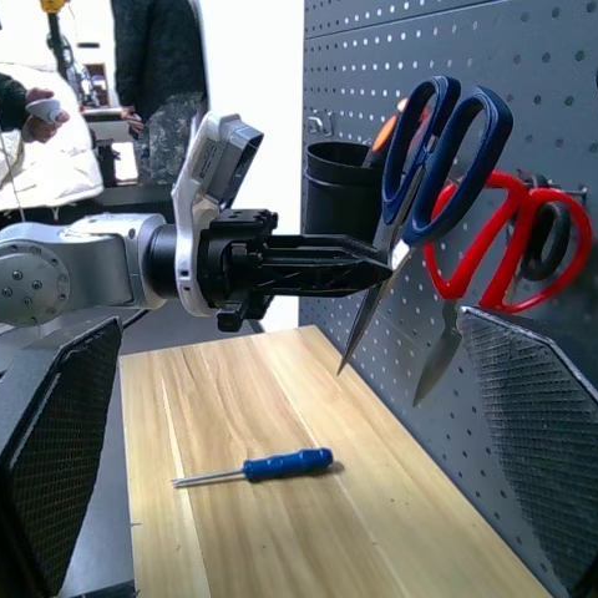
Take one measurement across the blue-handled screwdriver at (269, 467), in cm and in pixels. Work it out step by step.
Actual span ≈ 15.2 cm
Endpoints: (173, 485), (332, 457)
Apparent span = √((332 − 173)² + (485 − 457)²) = 161 px
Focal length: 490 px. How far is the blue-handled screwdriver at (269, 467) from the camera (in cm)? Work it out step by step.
Depth = focal length × actual span / apparent span = 490 × 15.2 / 161 = 46.3 cm
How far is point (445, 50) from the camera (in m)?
0.362
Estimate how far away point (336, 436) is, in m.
0.513
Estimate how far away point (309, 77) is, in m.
0.619
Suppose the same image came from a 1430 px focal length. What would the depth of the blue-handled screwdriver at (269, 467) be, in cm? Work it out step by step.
Depth = focal length × actual span / apparent span = 1430 × 15.2 / 161 = 135.0 cm
